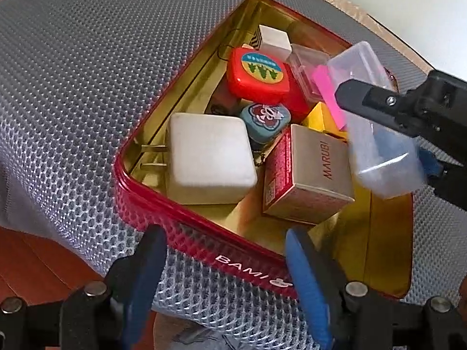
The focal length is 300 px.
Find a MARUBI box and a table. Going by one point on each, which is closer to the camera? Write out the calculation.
MARUBI box: pixel (311, 176), depth ~ 17.0 cm
Table: pixel (62, 69), depth ~ 22.1 cm
Depths: 17.0 < 22.1
Closer to the camera: MARUBI box
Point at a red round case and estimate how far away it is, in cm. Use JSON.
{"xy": [260, 74], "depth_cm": 21.5}
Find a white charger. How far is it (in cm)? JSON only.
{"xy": [209, 159], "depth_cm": 16.8}
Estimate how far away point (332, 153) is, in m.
0.185
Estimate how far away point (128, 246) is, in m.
0.171
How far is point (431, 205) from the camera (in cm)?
27.8
